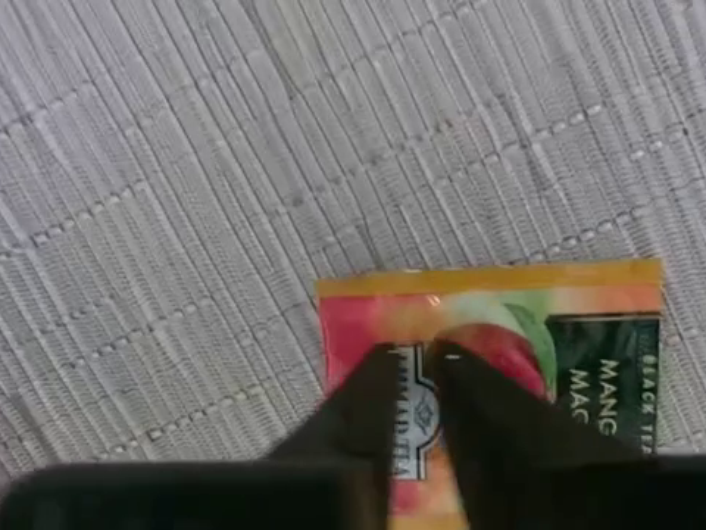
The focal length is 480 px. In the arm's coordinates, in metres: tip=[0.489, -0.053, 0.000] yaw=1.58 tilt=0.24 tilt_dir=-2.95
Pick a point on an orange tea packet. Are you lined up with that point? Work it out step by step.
Orange tea packet: pixel (511, 361)
Going straight down, the gripper lands at: (411, 352)
Offset right in the picture ≈ 0.021 m
Offset up in the picture ≈ 0.000 m
Picture right, in the arm's axes = (cos(yaw), sin(yaw)) = (cos(1.58), sin(1.58)) = (-0.009, 1.000)
Picture up, in the arm's axes = (-sin(yaw), cos(yaw)) = (-1.000, -0.009)
Move = offset right × picture right + offset up × picture up = 0.021 × (-0.009, 1.000) + 0.000 × (-1.000, -0.009) = (0.000, 0.021) m
New position = tip + move = (0.489, -0.053) + (0.000, 0.021) = (0.489, -0.032) m
Length of the move = √(0.000² + 0.021²) = 0.021 m
Lined up (within 0.02 m)? 0.021 ≥ 0.02, so no
